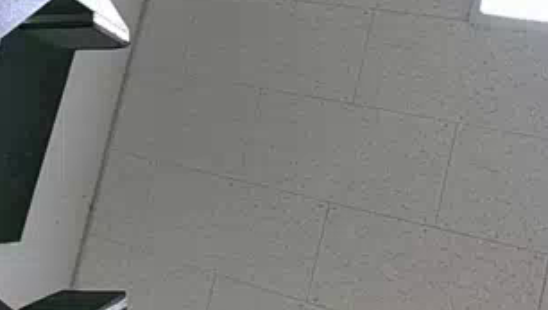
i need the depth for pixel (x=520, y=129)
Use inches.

38.9 in.

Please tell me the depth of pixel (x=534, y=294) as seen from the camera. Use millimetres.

925 mm.

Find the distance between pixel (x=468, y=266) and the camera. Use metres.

0.982 m.

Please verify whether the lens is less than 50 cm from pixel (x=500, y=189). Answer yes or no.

No.

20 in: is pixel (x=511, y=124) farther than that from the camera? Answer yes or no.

Yes.

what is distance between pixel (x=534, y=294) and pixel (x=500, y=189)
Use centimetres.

28.4 cm.

